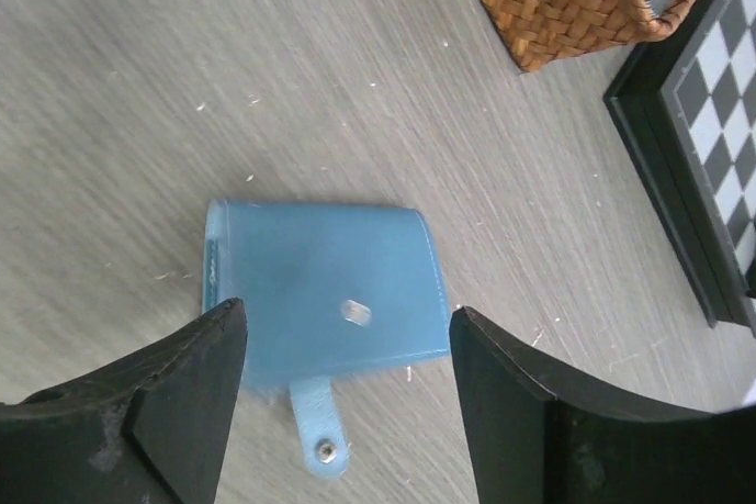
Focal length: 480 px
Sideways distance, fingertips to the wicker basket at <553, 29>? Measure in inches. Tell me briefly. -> 4.1 inches right.
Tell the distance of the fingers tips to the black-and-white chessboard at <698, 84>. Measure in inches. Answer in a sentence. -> The fingertips are 12.9 inches from the black-and-white chessboard at <698, 84>.
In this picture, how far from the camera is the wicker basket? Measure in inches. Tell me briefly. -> Close to 9.7 inches.
